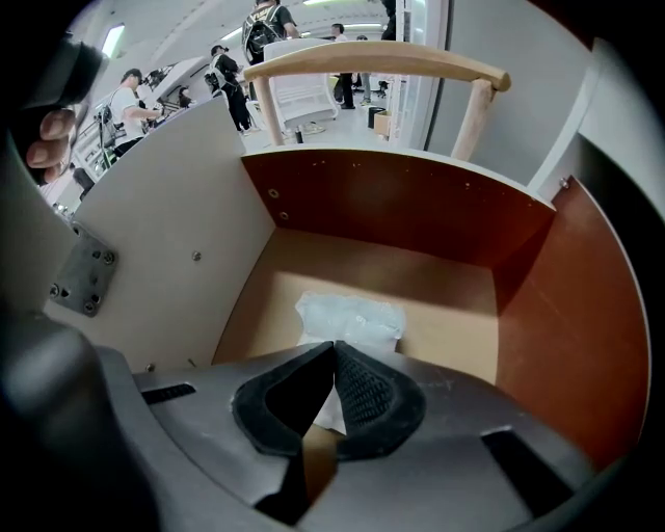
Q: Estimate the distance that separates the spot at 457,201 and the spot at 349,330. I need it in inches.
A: 5.2 in.
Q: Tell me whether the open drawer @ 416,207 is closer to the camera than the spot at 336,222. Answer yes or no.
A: Yes.
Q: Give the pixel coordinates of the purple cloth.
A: I can't see the purple cloth here.
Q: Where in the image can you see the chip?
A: I can't see the chip here.
